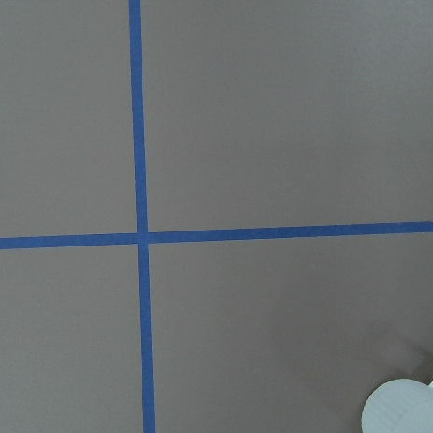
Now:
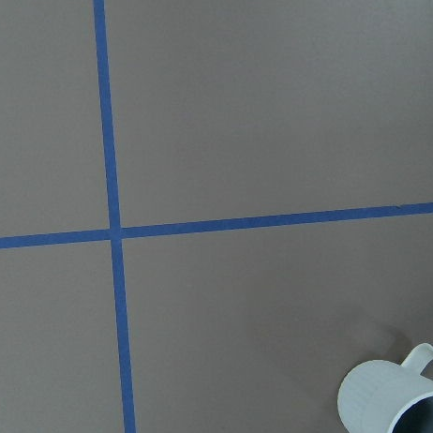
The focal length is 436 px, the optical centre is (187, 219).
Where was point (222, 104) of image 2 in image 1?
[257, 109]
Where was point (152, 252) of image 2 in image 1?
[179, 259]
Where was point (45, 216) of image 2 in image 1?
[71, 217]
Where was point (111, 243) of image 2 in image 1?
[137, 247]
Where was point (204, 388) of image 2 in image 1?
[226, 399]
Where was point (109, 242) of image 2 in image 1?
[135, 246]
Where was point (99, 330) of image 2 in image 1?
[122, 335]
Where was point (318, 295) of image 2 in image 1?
[347, 310]
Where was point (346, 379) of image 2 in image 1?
[371, 396]
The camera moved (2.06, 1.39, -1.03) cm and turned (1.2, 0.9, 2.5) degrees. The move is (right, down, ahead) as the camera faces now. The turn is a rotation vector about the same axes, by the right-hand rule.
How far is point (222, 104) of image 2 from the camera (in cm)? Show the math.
Same point in image 1: (257, 109)
Lens distortion: small
Without the rotation = (257, 109) rotated by (-1.2, -0.9, -2.5) degrees = (245, 116)
Parallax in x = 245 - 222 = 23 px
Pixels from centre = 245 - 187 = 58 px
Depth = (focal length * move right - pixels from centre * move ahead) / parallax = (436 * 2.06 - 58 * (-1.03)) / 23 = (898.16 - (-59.74)) / 23 = 957.9 / 23 = 41.6 cm
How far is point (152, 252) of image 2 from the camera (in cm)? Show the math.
Same point in image 1: (179, 259)
Lens distortion: small
Without the rotation = (179, 259) rotated by (-1.2, -0.9, -2.5) degrees = (174, 269)
Parallax in x = 174 - 152 = 22 px
Pixels from centre = 174 - 187 = -13 px
Depth = (focal length * move right - pixels from centre * move ahead) / parallax = (436 * 2.06 - (-13) * (-1.03)) / 22 = (898.16 - 13.39) / 22 = 884.77 / 22 = 40.2 cm
